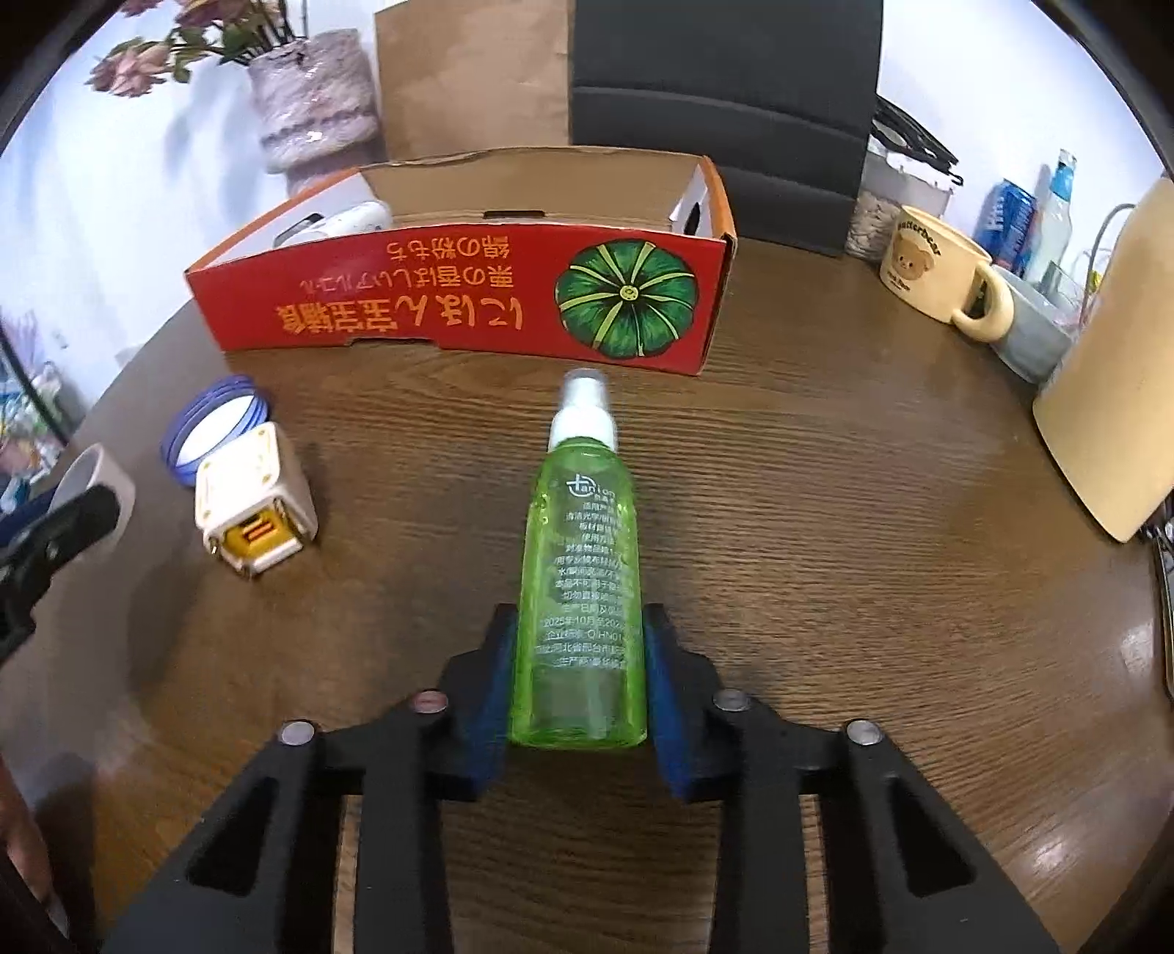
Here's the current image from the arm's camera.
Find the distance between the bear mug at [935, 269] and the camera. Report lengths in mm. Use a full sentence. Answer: From the lens, the bear mug at [935, 269] is about 240 millimetres away.
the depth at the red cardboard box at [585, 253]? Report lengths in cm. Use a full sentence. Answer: The distance from the camera to the red cardboard box at [585, 253] is 15.7 centimetres.
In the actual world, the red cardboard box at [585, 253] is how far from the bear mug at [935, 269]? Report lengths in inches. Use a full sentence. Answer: Measured point to point, the red cardboard box at [585, 253] and the bear mug at [935, 269] are 12.1 inches apart.
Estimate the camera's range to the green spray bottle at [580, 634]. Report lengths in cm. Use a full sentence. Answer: The green spray bottle at [580, 634] is at a depth of 9.7 centimetres.
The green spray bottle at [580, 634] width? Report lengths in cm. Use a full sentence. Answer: To grasp the green spray bottle at [580, 634], the gripper must open about 3.0 centimetres.
